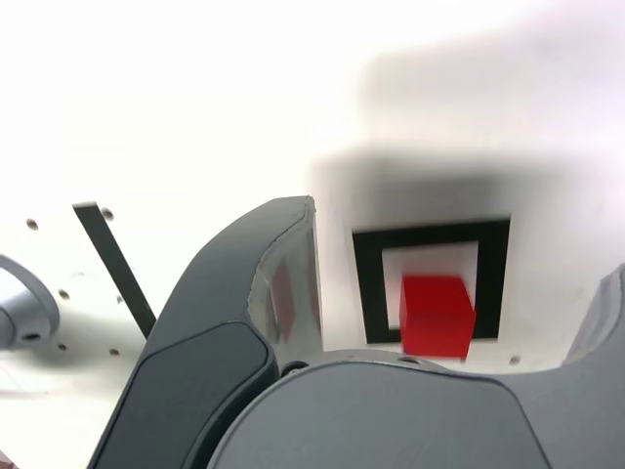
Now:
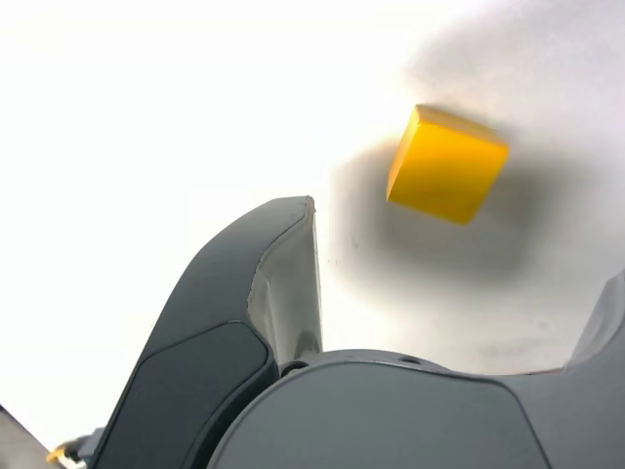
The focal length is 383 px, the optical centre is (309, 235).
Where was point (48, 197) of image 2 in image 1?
out of view
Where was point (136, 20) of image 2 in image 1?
out of view
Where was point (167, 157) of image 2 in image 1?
out of view
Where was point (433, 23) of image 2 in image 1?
out of view
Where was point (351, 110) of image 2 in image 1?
out of view
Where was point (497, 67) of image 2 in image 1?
out of view
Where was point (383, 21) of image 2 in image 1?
out of view
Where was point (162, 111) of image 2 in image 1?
out of view
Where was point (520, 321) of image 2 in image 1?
[467, 148]
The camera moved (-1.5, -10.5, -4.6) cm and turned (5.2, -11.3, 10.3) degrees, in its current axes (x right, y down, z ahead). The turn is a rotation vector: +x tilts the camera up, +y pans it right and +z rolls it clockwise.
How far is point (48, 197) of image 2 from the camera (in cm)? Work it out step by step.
Match in image 1: out of view, so can't triangulate
Depth ≈ 27.0 cm
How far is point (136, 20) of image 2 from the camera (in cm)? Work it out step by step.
Match in image 1: out of view, so can't triangulate
Depth ≈ 19.9 cm
